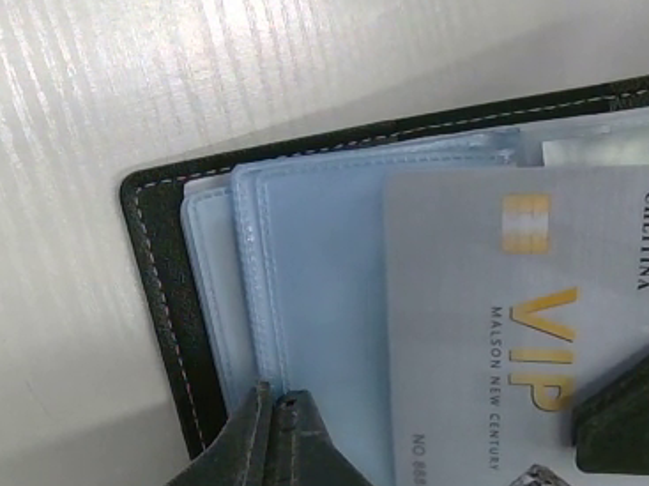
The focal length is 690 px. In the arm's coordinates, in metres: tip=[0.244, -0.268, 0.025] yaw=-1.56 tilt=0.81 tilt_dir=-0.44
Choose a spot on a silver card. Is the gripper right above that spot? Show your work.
Silver card: at (524, 347)
Spot straight below the gripper: (264, 391)
Offset right in the picture ≈ 0.035 m
Offset up in the picture ≈ 0.016 m
Picture right, in the arm's axes = (cos(yaw), sin(yaw)) = (cos(-1.56), sin(-1.56)) = (0.011, -1.000)
Picture up, in the arm's axes = (-sin(yaw), cos(yaw)) = (1.000, 0.011)
Move = offset right × picture right + offset up × picture up = 0.035 × (0.011, -1.000) + 0.016 × (1.000, 0.011) = (0.016, -0.035) m
New position = tip + move = (0.244, -0.268) + (0.016, -0.035) = (0.260, -0.303) m
Length of the move = √(0.016² + (-0.035)²) = 0.038 m
Lined up (within 0.02 m)? 0.038 ≥ 0.02, so no
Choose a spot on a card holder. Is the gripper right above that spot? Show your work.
Card holder: at (161, 294)
Spot straight below the gripper: (264, 391)
Offset right in the picture ≈ -0.024 m
Offset up in the picture ≈ 0.024 m
Picture right, in the arm's axes = (cos(yaw), sin(yaw)) = (cos(-1.56), sin(-1.56)) = (0.011, -1.000)
Picture up, in the arm's axes = (-sin(yaw), cos(yaw)) = (1.000, 0.011)
Move = offset right × picture right + offset up × picture up = -0.024 × (0.011, -1.000) + 0.024 × (1.000, 0.011) = (0.024, 0.024) m
New position = tip + move = (0.244, -0.268) + (0.024, 0.024) = (0.268, -0.244) m
Length of the move = √(0.024² + 0.024²) = 0.034 m
Lined up (within 0.02 m)? 0.034 ≥ 0.02, so no
